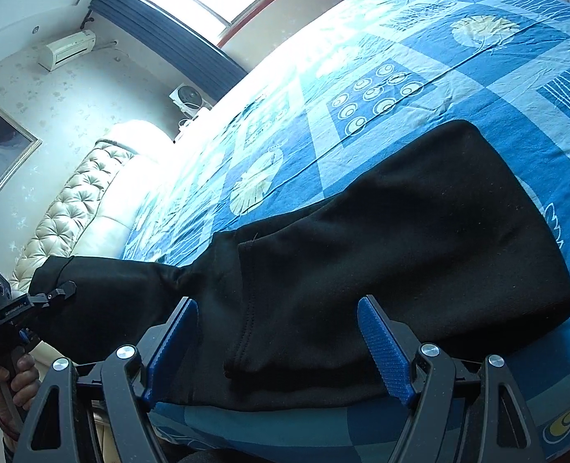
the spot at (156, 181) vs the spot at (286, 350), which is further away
The spot at (156, 181)
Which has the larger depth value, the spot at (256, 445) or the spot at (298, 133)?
The spot at (298, 133)
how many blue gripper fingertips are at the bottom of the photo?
two of them
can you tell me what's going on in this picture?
a gripper is held over a bed with a blue patterned sheet, where a dark piece of clothing is lying in a bedroom with a window.
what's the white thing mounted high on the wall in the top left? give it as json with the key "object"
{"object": "air conditioner"}
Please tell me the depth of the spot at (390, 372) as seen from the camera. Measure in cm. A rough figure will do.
About 7 centimeters
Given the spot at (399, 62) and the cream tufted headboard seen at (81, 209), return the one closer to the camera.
The spot at (399, 62)
